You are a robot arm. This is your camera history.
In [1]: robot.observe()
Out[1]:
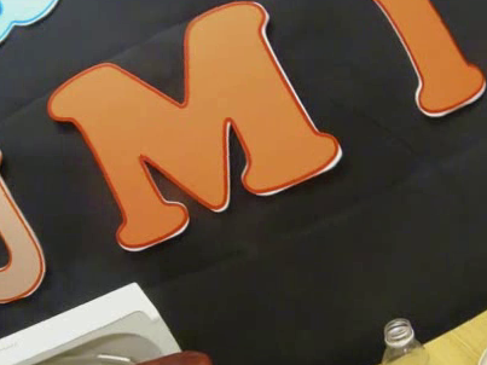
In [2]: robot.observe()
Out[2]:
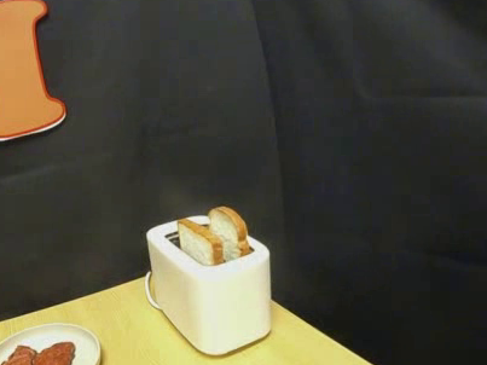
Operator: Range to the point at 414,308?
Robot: 67 cm
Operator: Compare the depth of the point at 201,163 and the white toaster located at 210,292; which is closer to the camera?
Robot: the white toaster located at 210,292
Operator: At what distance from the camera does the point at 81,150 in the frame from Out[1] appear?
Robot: 54 cm
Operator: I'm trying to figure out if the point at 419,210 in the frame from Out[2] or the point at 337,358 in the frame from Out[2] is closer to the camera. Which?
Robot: the point at 337,358 in the frame from Out[2]
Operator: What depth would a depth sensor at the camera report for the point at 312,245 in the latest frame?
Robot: 85 cm
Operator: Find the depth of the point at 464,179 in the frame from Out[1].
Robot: 55 cm
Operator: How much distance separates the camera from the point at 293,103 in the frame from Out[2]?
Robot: 81 cm
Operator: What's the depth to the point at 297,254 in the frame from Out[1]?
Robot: 56 cm
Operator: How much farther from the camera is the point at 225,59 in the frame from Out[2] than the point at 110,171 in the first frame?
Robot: 25 cm
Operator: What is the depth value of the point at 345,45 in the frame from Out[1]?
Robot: 53 cm
